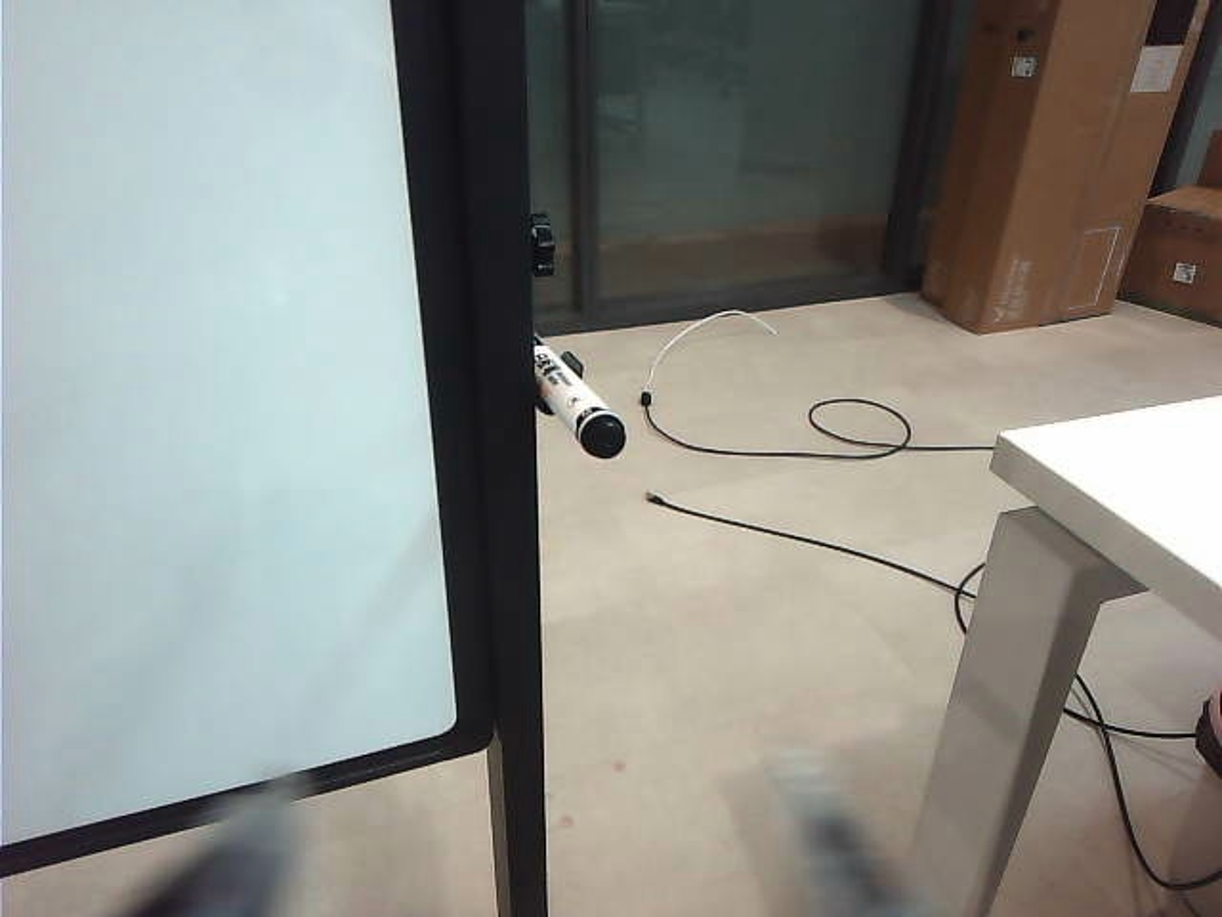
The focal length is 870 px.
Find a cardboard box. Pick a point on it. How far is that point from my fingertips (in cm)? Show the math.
Where the fingertips would meet: at (540, 794), depth ≈ 9.6 cm
Cardboard box: at (1051, 161), depth ≈ 250.4 cm
Ahead = object depth - fingertip depth = 250.4 - 9.6 = 240.8 cm
Right of the fingertips ≈ 124.0 cm
Down from the fingertips ≈ -88.2 cm
Distance = √(ahead² + right² + down²) = √(240.8² + 124.0² + (-88.2)²) = 284.9 cm
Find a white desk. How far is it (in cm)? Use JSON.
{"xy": [1117, 480], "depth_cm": 44.7}
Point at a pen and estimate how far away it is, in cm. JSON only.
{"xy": [577, 402], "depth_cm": 28.7}
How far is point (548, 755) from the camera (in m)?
1.24
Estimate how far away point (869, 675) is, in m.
1.41
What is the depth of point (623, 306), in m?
2.62
